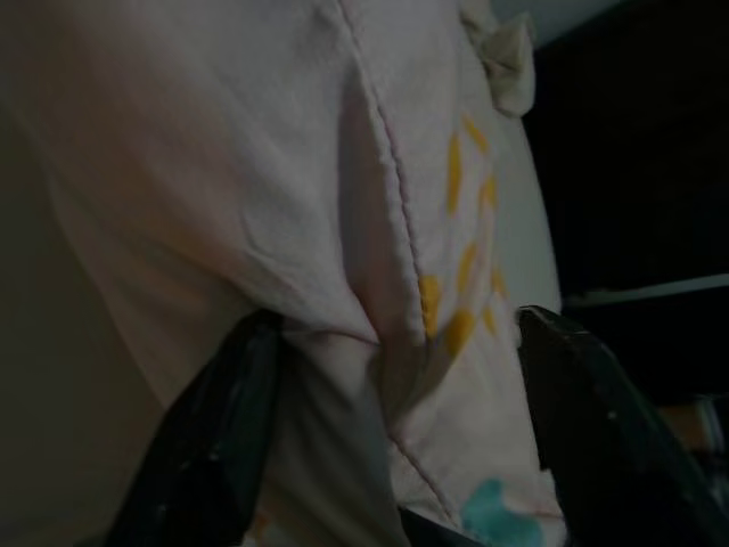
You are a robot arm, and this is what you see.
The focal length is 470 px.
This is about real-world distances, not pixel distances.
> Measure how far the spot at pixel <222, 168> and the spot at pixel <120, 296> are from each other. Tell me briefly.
Approximately 5.9 centimeters.
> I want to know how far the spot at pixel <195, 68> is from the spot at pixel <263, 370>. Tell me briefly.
My estimate is 5.3 centimeters.
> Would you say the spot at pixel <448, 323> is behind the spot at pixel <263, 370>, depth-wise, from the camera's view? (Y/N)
Y
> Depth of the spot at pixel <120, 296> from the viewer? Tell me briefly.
11.7 centimeters from the camera.
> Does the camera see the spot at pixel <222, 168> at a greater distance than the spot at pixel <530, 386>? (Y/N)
N
